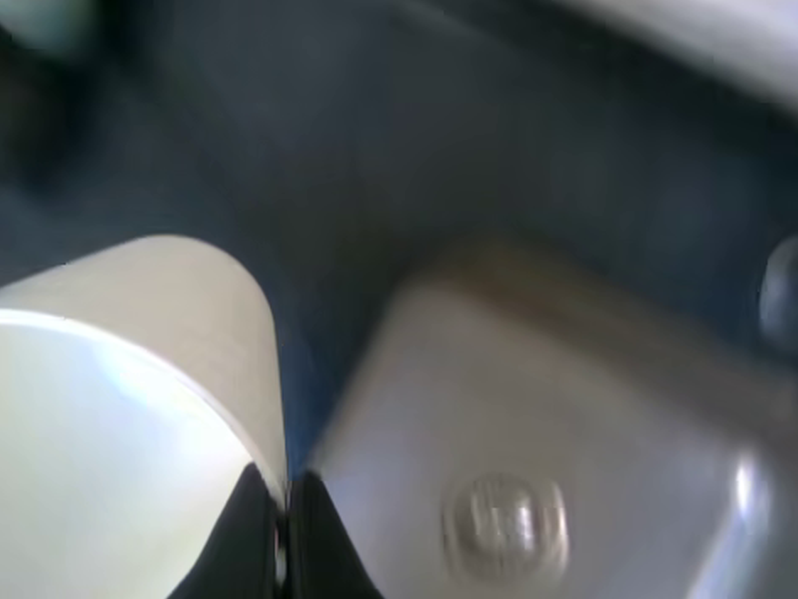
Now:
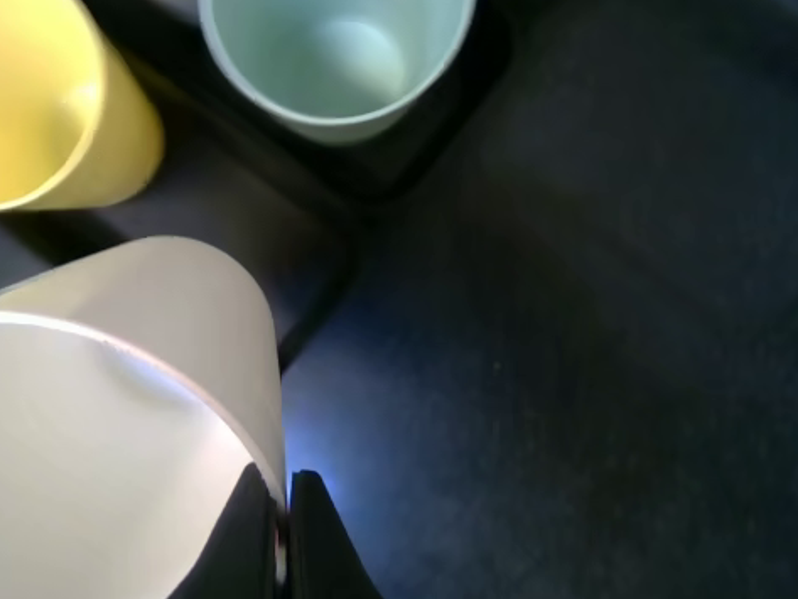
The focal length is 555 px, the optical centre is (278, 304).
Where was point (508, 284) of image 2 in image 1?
[146, 84]
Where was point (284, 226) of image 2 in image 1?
out of view
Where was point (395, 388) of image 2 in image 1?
[85, 170]
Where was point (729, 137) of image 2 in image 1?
out of view
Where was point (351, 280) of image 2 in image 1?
[42, 103]
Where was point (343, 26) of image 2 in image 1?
out of view
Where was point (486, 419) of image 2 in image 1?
[150, 178]
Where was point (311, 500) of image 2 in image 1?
on the gripper
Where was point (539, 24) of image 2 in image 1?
out of view
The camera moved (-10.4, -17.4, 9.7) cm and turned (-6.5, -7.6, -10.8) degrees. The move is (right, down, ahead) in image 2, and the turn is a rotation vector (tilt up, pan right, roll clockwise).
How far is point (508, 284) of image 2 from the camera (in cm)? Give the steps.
In image 1: (146, 84)
Lens distortion: small
With the camera's turn undone = (146, 84) rotated by (6.5, 7.6, 10.8) degrees = (267, -3)
Parallax in y = -3 - 284 = -287 px
Pixels from centre = -3 - 304 = -307 px
Depth = (focal length * move down - pixels from centre * move ahead) / parallax = (555 * (-17.4) - (-307) * 9.7) / (-287) = (-9657 - (-2977.9)) / (-287) = -6679.1 / (-287) = 23.3 cm
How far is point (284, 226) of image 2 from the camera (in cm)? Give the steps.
In image 1: out of view, so can't triangulate
Estimated depth: about 24.3 cm
